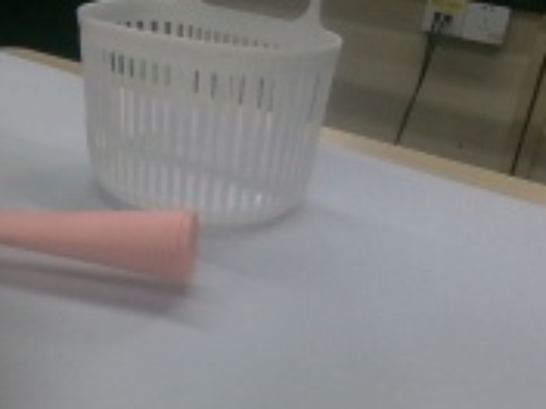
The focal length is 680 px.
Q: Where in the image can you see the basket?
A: (209,119)
